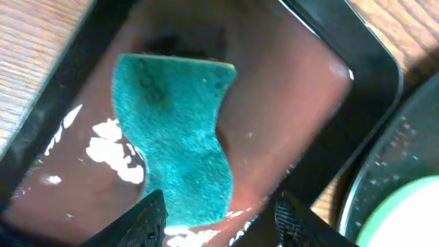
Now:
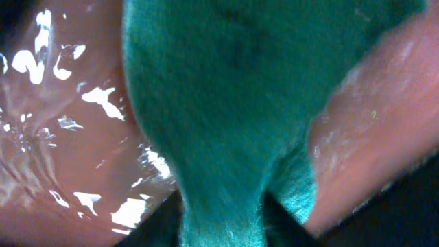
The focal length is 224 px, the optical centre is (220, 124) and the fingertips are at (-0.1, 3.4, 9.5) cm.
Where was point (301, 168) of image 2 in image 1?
[217, 174]
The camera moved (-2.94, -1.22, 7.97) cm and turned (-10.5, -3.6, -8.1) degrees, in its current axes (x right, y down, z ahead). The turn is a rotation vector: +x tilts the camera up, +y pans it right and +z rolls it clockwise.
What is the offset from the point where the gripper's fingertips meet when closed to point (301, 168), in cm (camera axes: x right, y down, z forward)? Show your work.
Match in image 1: (217, 174)
Lens distortion: small
Corrected for the turn = (217, 174) rotated by (10.5, 3.6, 8.1) degrees = (227, 132)
Shift in x = 227 - 301 = -74 px
Pixels from centre = 227 - 220 = 7 px
Depth = (focal length * move right - pixels from centre * move ahead) / shift = (224 * (-2.94) - 7 * 7.97) / (-74) = (-658.56 - 55.79) / (-74) = -714.35 / (-74) = 9.7 cm
Right of the camera = (x - centre x) * depth / focal length = (301 - 220) * 9.7 / 224 = 3.5 cm
Down from the camera = (y - centre y) * depth / focal length = (168 - 124) * 9.7 / 224 = 1.9 cm
From the fingertips = (right, down, depth) - fingertips = (3.5, 1.9, 9.7) - (-0.1, 3.4, 9.5) = (3.6, -1.5, 0.2) cm
Between the fingers? maybe
